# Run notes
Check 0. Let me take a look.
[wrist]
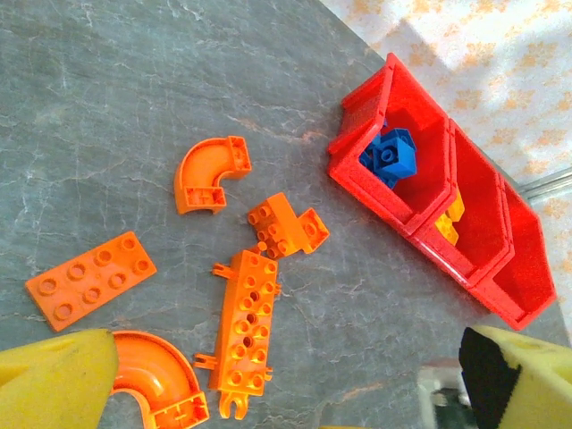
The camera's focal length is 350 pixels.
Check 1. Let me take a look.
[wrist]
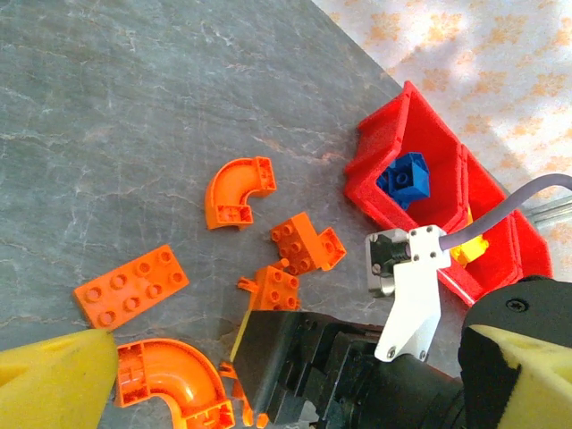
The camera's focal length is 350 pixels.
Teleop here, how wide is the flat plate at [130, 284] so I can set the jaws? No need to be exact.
Approximately 31 mm.
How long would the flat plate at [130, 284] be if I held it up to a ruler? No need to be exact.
Best guess, 63 mm.
